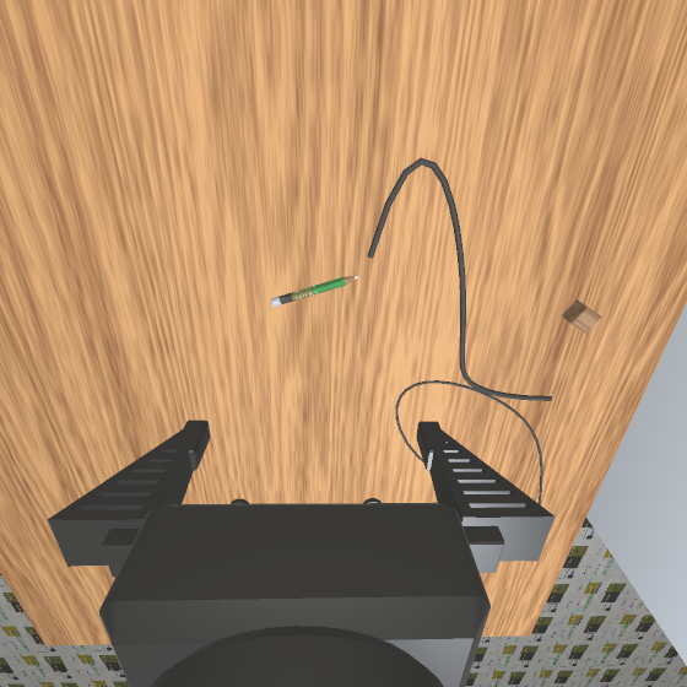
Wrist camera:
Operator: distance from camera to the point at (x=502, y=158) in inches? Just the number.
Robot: 13.7
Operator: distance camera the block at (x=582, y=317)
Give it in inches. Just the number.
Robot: 15.7
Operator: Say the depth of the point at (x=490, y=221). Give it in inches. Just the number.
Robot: 14.7
